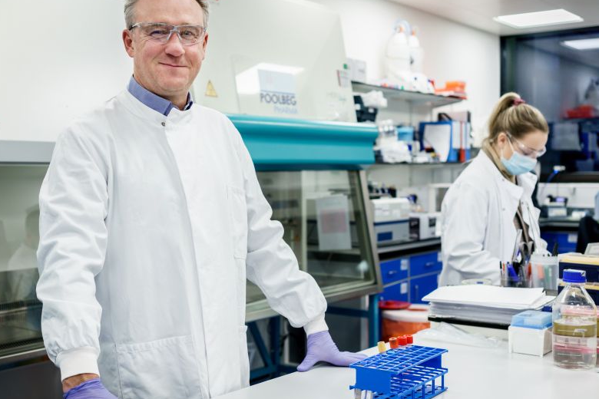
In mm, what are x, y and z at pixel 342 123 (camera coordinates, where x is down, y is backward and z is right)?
(-350, -3205, 198)

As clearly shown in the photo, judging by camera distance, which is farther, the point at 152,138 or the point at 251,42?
the point at 251,42

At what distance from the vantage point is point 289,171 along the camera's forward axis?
3190mm

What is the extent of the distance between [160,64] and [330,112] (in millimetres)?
1772

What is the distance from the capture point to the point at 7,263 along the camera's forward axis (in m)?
2.72

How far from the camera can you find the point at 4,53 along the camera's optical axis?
2.17 meters

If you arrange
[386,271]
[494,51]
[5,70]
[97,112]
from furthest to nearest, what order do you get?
1. [494,51]
2. [386,271]
3. [5,70]
4. [97,112]

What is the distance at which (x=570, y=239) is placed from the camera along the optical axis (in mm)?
5873

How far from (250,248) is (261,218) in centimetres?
8

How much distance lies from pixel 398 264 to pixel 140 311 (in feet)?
10.0

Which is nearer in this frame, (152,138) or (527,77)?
(152,138)

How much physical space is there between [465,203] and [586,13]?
12.7ft

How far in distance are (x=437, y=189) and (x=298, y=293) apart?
4.09 meters

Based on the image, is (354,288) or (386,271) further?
(386,271)

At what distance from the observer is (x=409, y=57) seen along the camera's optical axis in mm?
5219

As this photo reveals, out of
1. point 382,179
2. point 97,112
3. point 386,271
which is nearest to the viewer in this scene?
point 97,112

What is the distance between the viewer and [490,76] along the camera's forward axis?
6.73 metres

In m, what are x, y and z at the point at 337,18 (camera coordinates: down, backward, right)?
(-0.90, -3.47, 0.19)

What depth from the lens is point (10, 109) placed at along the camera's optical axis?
85.8 inches

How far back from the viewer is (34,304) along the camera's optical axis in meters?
2.55

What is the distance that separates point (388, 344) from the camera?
172 centimetres

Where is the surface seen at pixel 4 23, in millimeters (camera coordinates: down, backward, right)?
(-561, -2170, -940)

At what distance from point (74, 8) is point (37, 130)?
1.49 ft
